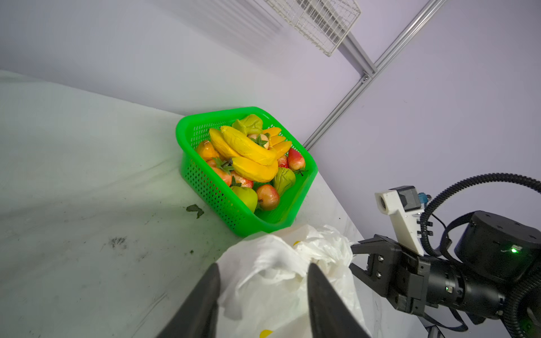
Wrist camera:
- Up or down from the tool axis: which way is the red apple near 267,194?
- Down.
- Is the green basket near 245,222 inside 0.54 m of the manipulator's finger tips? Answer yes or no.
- Yes.
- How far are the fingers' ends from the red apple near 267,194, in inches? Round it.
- Approximately 13 in.
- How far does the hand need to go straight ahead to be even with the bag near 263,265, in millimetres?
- Approximately 7 mm.
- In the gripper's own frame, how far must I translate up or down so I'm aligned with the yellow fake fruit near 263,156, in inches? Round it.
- Down 3 in.
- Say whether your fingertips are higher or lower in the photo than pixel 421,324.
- Higher.
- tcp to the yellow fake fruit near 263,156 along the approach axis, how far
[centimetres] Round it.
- Approximately 32 cm.
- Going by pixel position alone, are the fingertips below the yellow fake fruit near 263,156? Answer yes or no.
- Yes.
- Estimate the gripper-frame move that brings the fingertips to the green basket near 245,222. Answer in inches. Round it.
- Left 1 in, down 5 in, forward 7 in.
